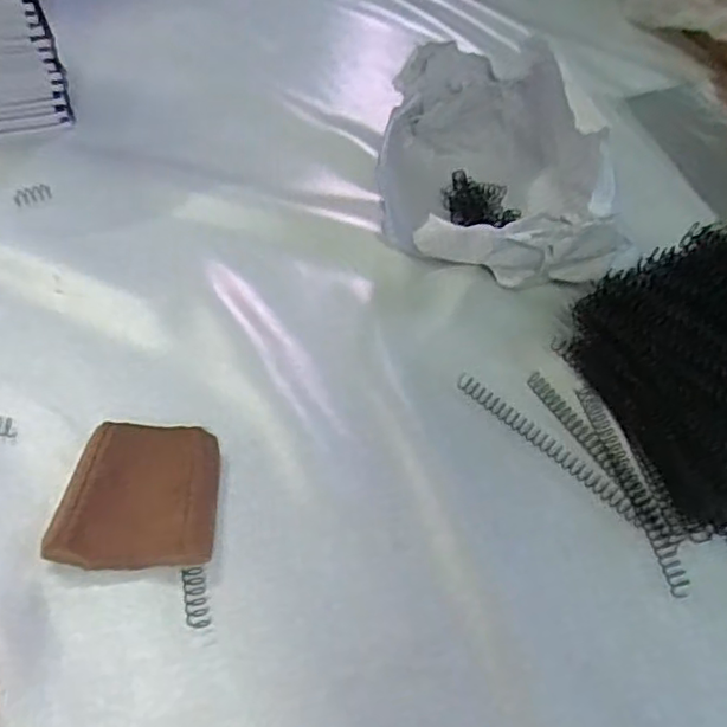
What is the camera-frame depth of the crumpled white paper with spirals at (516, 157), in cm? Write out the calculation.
Edges: (376, 168), (613, 168)
True size parallel to the image plane ≈ 18.3 cm
Size in pixels = 613 − 376 = 237 px
Focal length ≈ 760 px
Depth = focal length × true size ÷ size in pixels = 760 × 18.3 ÷ 237 = 58.7 cm
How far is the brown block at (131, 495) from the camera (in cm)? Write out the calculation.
Edges: (43, 535), (215, 535)
True size parallel to the image plane ≈ 9.9 cm
Size in pixels = 215 − 43 = 172 px
Depth = focal length × true size ÷ size in pixels = 760 × 9.9 ÷ 172 = 43.7 cm
